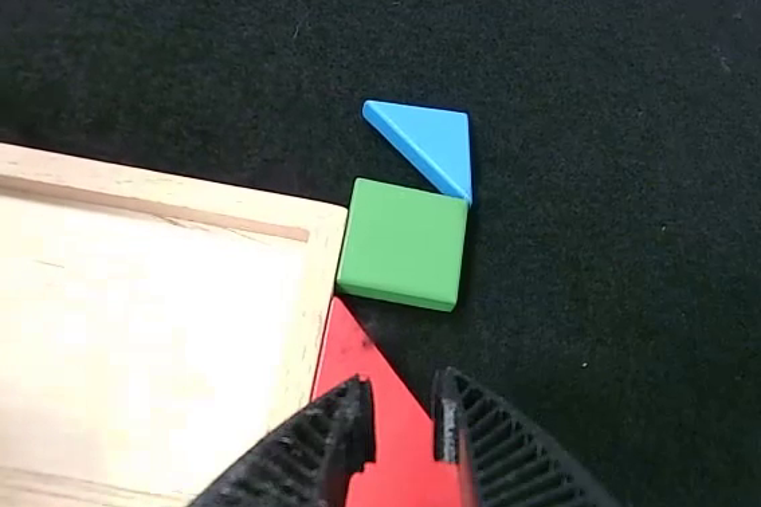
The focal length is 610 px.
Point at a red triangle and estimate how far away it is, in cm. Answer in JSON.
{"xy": [404, 504], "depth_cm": 15.8}
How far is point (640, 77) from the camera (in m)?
0.227
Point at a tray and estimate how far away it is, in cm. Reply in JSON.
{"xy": [176, 200], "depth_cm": 17.6}
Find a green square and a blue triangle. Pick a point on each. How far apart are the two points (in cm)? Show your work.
Green square: pixel (404, 246), depth ≈ 17.9 cm
Blue triangle: pixel (432, 141), depth ≈ 19.3 cm
Difference in the image plane ≈ 3.6 cm
Depth difference = 19.3 - 17.9 = 1.4 cm
Total distance = sqrt(difference in the image plane^2 + depth difference^2) = sqrt(3.6^2 + 1.4^2) = 3.9 cm
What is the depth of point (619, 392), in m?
0.181
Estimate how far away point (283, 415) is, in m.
0.161
